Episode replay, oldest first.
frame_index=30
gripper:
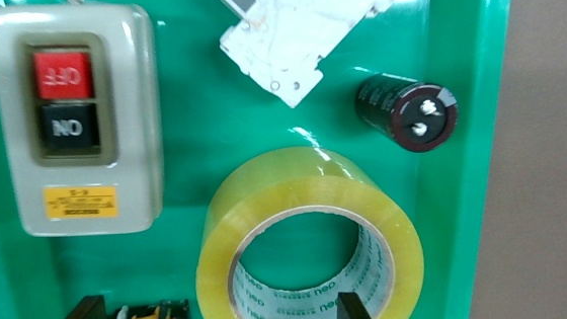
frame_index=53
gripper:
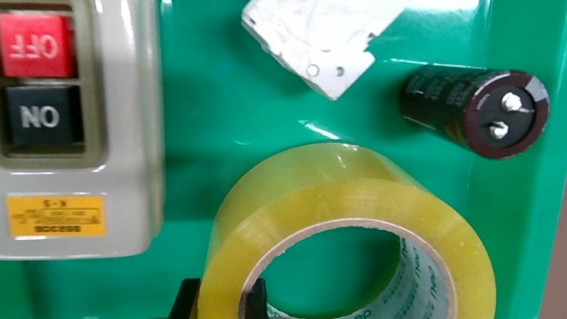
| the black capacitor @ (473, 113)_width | 28 millimetres |
